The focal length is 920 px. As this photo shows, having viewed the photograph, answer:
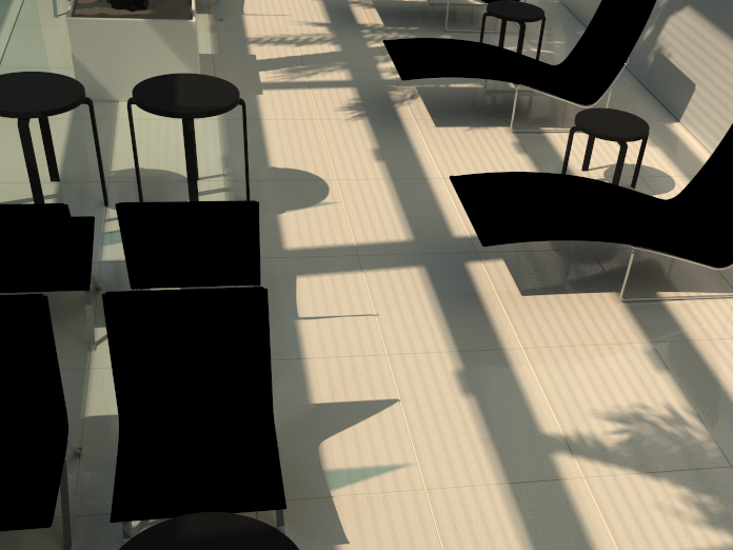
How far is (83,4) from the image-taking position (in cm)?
833

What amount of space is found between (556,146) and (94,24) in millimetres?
3832

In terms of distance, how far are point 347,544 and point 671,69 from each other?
21.4ft

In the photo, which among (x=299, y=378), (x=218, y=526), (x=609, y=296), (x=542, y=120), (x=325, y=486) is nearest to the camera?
(x=218, y=526)

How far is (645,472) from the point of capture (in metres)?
4.54

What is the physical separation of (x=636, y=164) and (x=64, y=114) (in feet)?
15.0

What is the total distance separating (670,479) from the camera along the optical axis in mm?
4506

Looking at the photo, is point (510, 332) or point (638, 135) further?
point (638, 135)

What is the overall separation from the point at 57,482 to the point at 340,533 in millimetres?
1247

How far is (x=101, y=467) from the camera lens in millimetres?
4402

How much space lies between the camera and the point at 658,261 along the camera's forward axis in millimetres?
6447

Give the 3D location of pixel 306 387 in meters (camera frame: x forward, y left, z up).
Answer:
(5.03, 0.33, -0.61)

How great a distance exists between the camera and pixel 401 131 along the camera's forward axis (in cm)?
811

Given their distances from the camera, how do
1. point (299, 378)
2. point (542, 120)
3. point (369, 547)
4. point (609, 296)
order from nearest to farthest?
point (369, 547) → point (299, 378) → point (609, 296) → point (542, 120)

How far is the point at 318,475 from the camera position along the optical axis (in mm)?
4416

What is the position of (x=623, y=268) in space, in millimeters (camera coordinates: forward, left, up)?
(6343, -1756, 46)

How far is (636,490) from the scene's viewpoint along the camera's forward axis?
14.5 feet

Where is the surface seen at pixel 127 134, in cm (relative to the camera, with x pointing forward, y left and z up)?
(772, 187, 106)

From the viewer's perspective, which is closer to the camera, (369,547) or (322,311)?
(369,547)

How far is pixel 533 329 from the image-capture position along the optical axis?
18.5ft

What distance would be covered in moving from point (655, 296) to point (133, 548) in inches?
163

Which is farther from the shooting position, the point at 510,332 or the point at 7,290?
the point at 510,332

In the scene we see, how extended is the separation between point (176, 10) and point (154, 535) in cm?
615
